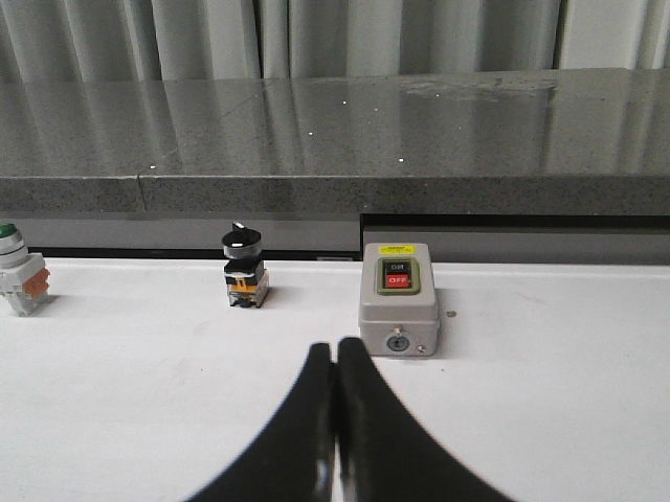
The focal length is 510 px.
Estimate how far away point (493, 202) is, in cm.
48.9
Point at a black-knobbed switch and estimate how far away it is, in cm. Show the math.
Location: (245, 272)
Edge pixels: (240, 223), (249, 306)
Apparent size = √((249 − 240)² + (306 − 223)²) = 83 px
Physical size ≈ 7.7 cm
Depth = focal length × physical size ÷ apparent size = 510 × 7.7 ÷ 83 = 47.3 cm
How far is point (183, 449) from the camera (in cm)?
32.9
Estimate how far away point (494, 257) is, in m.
0.529
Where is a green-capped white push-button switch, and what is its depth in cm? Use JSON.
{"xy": [18, 268], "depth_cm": 45.2}
